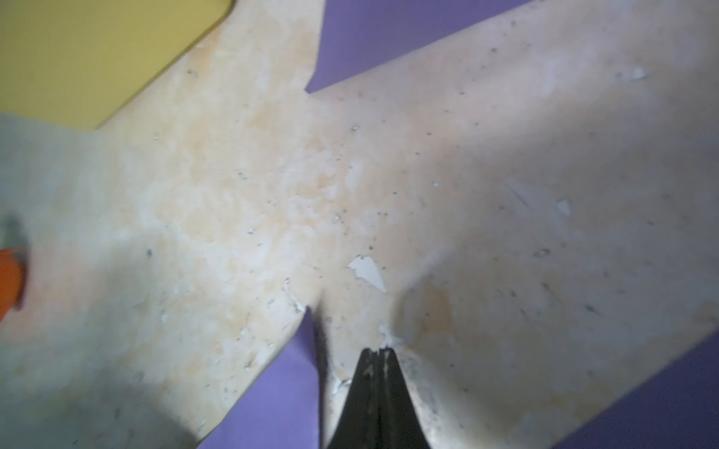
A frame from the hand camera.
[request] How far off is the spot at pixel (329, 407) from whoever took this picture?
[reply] About 12.1 cm.
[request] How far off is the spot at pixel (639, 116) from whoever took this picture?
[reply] About 8.0 cm.
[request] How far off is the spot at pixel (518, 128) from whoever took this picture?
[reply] About 9.4 cm.
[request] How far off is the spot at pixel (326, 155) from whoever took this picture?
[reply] About 12.7 cm.
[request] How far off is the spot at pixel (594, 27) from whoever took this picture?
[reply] About 8.6 cm.
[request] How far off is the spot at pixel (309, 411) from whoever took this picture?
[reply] About 12.4 cm.
